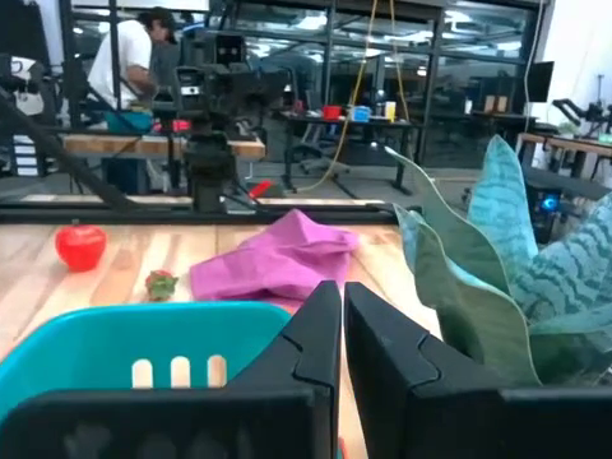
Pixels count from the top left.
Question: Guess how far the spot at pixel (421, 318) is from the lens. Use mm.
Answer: That's 488 mm.

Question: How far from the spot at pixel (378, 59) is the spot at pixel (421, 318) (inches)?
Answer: Best guess: 170.9 in.

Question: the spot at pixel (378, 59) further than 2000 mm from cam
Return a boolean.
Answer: true

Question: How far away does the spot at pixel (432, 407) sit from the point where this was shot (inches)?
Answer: About 2.0 in.

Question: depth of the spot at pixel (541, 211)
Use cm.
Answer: I'd say 329.8 cm.

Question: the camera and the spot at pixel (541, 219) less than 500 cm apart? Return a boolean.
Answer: true

